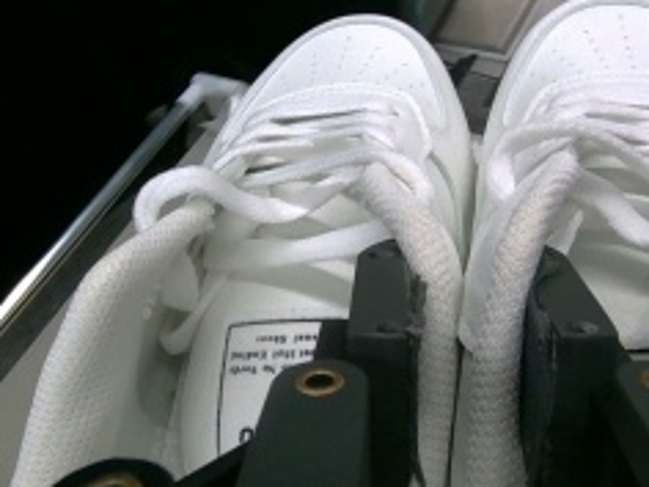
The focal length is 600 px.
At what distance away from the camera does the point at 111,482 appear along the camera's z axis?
0.061 meters

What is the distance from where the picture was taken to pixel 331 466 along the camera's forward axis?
0.191 feet

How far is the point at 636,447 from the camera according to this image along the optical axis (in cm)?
6.0

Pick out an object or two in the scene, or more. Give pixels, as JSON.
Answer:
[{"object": "white sneakers", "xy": [543, 174]}]

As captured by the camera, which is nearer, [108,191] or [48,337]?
[48,337]

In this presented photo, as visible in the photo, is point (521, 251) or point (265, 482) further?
point (521, 251)

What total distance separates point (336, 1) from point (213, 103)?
0.860 meters

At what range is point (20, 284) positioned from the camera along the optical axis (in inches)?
12.85

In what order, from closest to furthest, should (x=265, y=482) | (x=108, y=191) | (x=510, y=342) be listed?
(x=265, y=482) → (x=510, y=342) → (x=108, y=191)

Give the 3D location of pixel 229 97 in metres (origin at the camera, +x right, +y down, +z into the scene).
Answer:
(-0.056, -0.088, 0.376)

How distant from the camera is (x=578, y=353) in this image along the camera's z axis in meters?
0.071

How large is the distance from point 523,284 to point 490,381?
1.5cm

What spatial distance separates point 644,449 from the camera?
0.058 metres

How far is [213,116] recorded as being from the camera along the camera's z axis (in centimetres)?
38.4

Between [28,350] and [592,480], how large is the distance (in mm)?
294

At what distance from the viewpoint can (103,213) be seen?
349 mm

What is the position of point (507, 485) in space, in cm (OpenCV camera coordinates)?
(2.7, 3.6, 8.4)

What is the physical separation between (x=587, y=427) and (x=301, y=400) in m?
0.037
